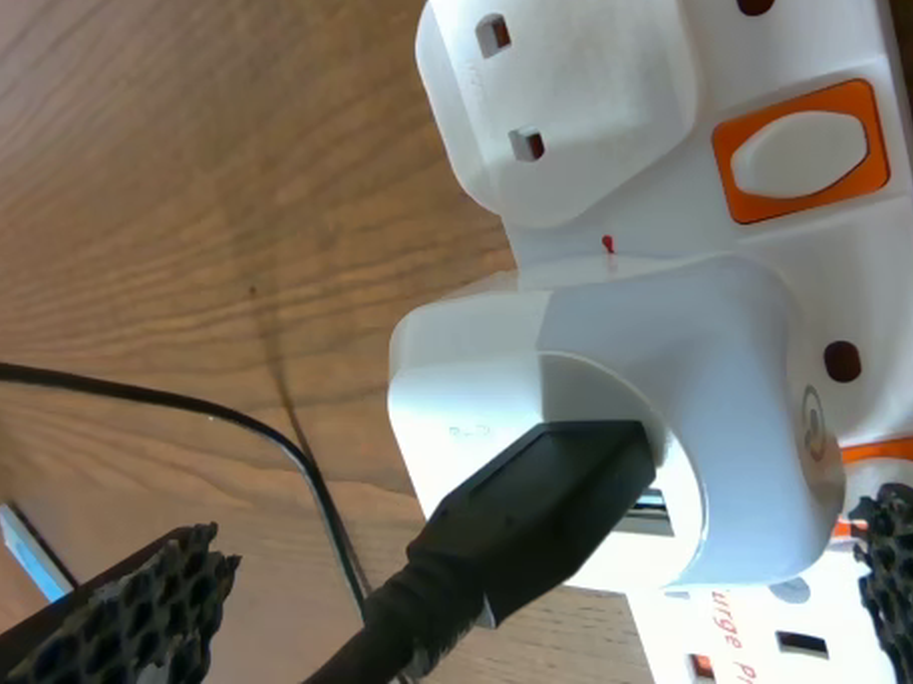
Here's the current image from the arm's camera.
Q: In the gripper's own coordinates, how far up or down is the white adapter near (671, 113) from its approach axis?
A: up by 5.9 centimeters
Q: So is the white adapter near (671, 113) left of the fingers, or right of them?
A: right
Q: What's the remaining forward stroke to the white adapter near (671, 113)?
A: approximately 2.6 centimeters
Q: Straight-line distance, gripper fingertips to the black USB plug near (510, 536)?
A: approximately 3.7 centimeters
